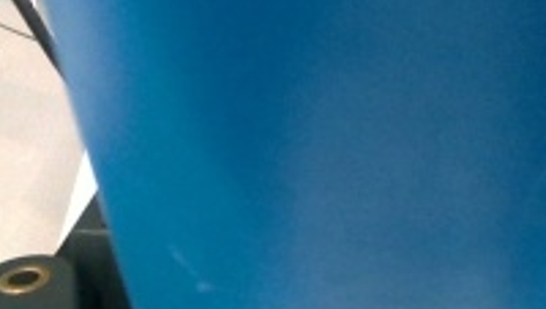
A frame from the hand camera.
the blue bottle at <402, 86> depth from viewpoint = 4.0cm
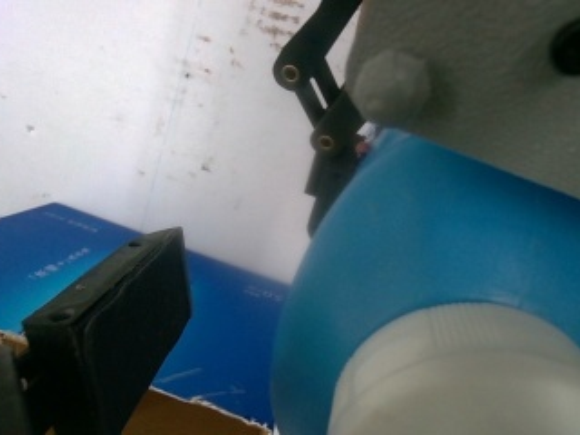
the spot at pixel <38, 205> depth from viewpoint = 38.3cm
